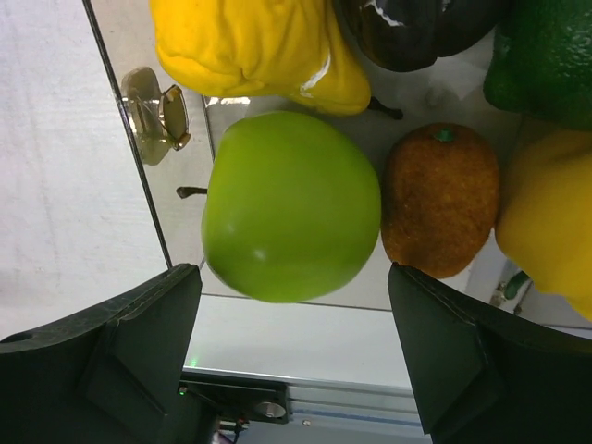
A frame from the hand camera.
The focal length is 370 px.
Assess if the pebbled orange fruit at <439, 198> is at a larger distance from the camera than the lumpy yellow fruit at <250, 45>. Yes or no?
yes
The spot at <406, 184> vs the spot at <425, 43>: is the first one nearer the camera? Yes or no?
no
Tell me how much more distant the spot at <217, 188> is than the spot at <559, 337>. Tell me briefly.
Looks like 5.8 centimetres.
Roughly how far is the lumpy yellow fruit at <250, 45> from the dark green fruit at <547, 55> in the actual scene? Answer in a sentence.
My estimate is 8.5 centimetres.
